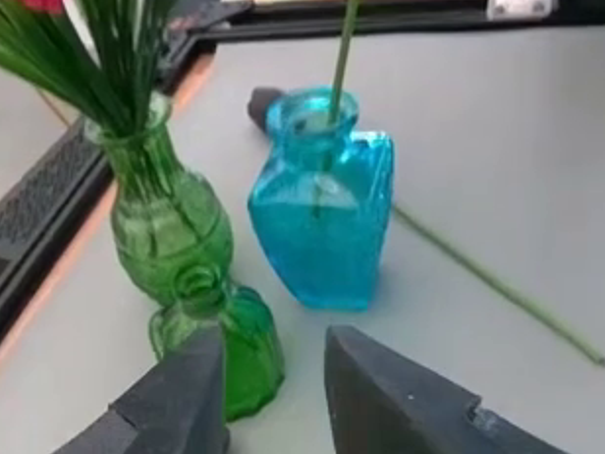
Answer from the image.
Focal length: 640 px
1. What depth would a depth sensor at the camera report for the surface at (128, 380)?
379 mm
2. Could you estimate how far the surface at (20, 301) is from the camera?
438 mm
3. Find the depth of the surface at (252, 69).
639 mm
4. Would you say the surface at (142, 335) or the surface at (81, 227) is farther from the camera?
the surface at (81, 227)
